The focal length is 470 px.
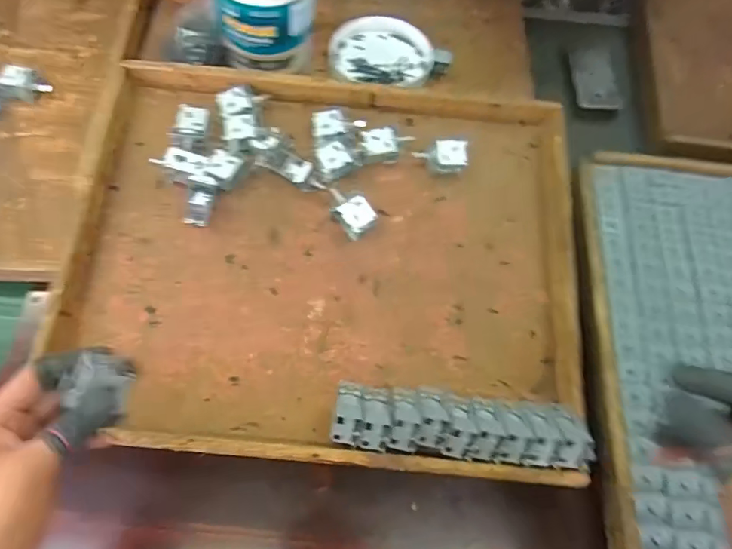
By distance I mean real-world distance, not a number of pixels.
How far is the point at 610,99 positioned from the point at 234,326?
573 mm

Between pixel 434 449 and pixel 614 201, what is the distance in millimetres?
350

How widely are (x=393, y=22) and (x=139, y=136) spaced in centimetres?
35.1

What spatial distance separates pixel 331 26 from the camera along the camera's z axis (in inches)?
23.91

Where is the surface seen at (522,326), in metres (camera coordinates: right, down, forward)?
(0.155, 0.053, 0.492)

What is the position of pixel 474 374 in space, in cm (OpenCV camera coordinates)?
(10.5, 9.8, 47.8)

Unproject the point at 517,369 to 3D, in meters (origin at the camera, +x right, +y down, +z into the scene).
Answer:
(0.147, 0.094, 0.483)

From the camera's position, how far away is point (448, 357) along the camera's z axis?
481 millimetres

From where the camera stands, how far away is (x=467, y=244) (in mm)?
514

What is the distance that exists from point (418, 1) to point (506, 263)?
0.406 meters

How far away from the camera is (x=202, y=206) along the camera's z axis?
0.464 meters

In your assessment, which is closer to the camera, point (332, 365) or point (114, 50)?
point (332, 365)

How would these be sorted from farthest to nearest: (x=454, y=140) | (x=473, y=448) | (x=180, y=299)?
(x=454, y=140)
(x=180, y=299)
(x=473, y=448)

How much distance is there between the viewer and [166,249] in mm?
470

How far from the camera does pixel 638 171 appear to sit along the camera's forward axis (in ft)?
1.909

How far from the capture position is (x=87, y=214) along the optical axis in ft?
1.492

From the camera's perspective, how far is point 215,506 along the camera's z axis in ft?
1.449

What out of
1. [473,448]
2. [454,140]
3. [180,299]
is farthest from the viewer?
[454,140]

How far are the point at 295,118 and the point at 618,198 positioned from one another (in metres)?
0.377

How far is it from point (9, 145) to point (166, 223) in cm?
22.8

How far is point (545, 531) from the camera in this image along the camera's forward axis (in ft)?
1.854

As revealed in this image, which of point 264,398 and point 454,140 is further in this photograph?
point 454,140
